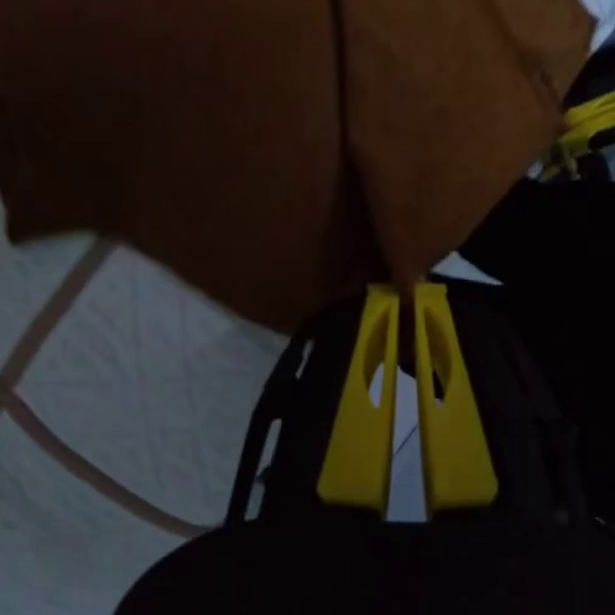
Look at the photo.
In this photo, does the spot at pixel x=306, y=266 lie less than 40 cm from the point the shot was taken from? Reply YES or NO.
YES.

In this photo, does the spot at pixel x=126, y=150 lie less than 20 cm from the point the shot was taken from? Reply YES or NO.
YES.

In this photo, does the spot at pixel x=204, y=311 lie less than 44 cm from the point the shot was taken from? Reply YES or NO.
YES.

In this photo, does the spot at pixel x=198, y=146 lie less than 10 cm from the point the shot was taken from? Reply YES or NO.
NO.

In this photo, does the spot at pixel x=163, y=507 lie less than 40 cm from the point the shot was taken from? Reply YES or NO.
YES.

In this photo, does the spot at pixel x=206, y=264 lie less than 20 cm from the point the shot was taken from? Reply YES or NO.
YES.

